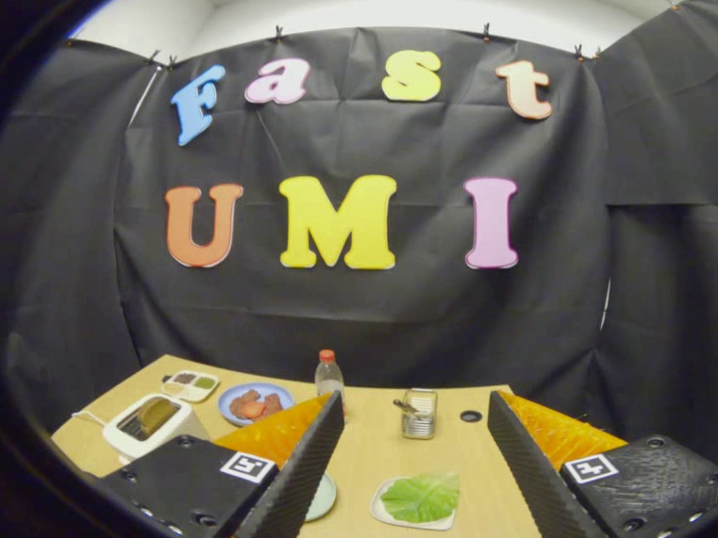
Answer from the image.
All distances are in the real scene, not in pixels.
Distance (the spot at pixel 584,339, the spot at pixel 667,194): 62 centimeters
point-to-point distance the spot at pixel 193,342–the spot at pixel 276,99: 102 centimeters
distance from camera to the spot at pixel 584,339: 79 centimeters
